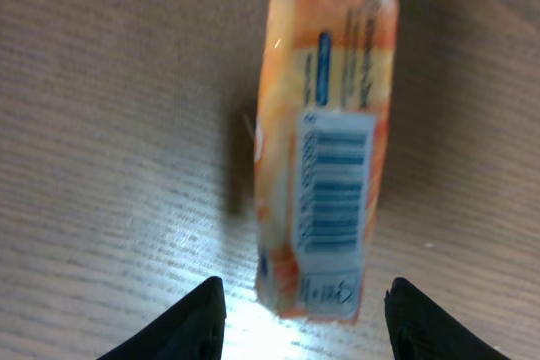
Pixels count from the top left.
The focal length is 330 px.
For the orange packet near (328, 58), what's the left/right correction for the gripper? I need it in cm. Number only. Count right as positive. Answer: +0.6
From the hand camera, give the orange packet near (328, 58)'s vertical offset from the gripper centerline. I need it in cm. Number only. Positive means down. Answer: -6.6
